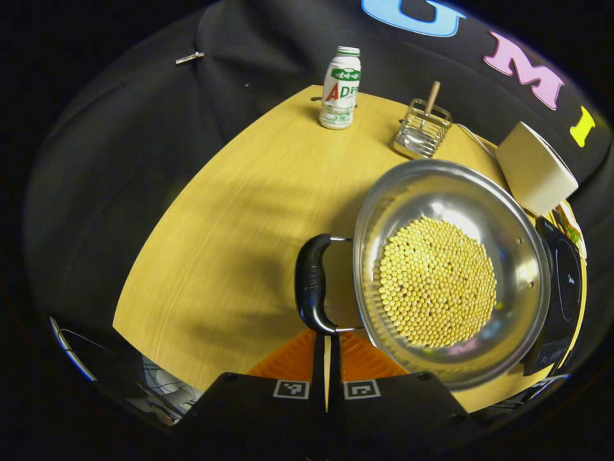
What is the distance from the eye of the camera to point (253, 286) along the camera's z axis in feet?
0.634

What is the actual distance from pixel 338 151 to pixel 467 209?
0.739ft

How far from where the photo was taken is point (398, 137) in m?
0.298

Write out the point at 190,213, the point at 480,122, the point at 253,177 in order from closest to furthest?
1. the point at 190,213
2. the point at 253,177
3. the point at 480,122

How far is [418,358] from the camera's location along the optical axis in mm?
142

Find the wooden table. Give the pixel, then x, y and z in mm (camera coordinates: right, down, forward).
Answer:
(238, 218), at (-82, -16, 235)

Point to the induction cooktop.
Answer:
(565, 288)

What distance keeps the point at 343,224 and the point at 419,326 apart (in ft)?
0.515

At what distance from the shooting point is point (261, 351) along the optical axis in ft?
0.519

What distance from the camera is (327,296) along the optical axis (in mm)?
190

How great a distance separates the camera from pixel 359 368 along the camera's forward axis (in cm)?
7.9

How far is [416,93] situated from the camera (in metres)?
0.458

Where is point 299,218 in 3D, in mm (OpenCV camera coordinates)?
(-9, -17, 238)

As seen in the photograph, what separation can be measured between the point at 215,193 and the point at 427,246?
0.282 m

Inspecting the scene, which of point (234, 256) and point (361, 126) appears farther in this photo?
point (361, 126)

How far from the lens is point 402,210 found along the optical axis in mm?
223

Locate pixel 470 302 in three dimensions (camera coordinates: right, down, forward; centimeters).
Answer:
(19.5, 9.9, 17.4)

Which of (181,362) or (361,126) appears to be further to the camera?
(361,126)

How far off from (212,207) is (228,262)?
0.090m
